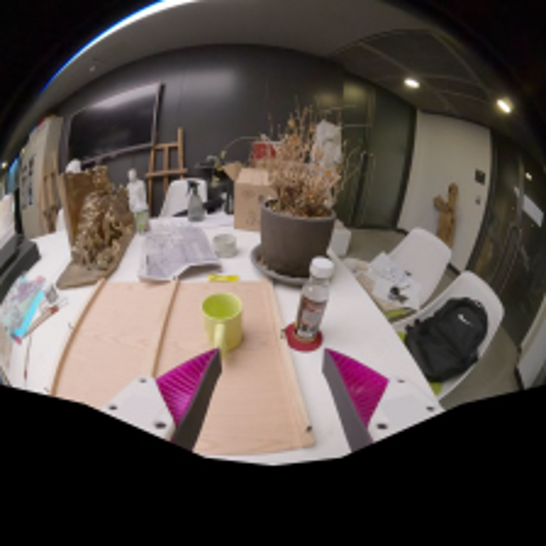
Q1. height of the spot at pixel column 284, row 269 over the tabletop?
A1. roughly 3.9 cm

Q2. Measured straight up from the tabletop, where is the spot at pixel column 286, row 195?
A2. roughly 24.2 cm

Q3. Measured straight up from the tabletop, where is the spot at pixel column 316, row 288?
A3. roughly 14.2 cm

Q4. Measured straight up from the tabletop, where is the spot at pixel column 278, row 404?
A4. roughly 0.0 cm

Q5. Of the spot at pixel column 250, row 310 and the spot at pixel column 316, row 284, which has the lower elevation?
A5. the spot at pixel column 250, row 310

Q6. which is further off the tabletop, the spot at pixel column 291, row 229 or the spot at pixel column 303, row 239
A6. the spot at pixel column 291, row 229

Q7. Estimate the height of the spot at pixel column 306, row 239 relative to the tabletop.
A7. roughly 14.6 cm

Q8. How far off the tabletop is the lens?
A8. roughly 36.6 cm

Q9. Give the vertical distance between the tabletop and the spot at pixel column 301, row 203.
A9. roughly 22.9 cm

